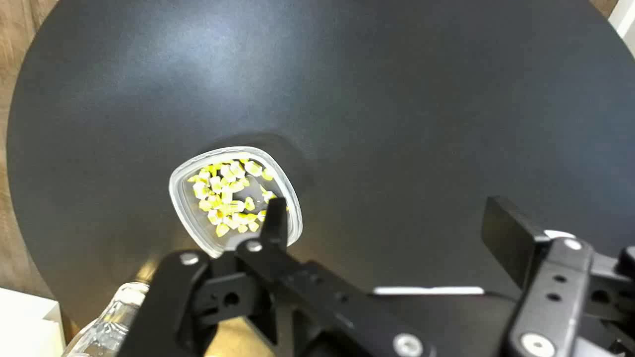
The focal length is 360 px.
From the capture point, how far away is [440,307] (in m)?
0.092

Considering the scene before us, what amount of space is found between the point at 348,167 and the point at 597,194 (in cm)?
34.8

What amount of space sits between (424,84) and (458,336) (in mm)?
426

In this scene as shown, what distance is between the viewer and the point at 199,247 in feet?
2.063

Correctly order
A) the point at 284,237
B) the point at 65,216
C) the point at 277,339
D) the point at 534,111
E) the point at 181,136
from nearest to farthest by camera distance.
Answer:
the point at 277,339, the point at 284,237, the point at 534,111, the point at 181,136, the point at 65,216

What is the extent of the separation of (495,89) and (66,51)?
570 mm

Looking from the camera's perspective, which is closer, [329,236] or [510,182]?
[510,182]

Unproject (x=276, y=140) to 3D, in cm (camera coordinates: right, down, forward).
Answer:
(-6.1, -5.6, 52.1)

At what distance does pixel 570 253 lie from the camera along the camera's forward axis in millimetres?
112

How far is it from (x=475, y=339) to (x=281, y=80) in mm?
442

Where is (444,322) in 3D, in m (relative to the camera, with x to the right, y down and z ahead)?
(0.030, 0.034, 0.086)

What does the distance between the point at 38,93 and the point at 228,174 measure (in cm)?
29.3

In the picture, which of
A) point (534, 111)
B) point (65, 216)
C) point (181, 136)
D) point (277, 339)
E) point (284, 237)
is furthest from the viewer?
point (65, 216)

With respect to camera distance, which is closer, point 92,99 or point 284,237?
point 284,237

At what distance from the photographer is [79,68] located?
19.79 inches

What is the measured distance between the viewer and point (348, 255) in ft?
1.973

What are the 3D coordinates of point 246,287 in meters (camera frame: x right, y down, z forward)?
(-0.023, 0.034, 0.114)

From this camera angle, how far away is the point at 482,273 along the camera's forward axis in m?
0.587

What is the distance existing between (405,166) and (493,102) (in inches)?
5.47

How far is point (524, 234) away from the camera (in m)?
0.130

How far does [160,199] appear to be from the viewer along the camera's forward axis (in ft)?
1.941

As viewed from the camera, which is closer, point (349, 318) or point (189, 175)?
point (349, 318)

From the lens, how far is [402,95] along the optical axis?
47.3 centimetres
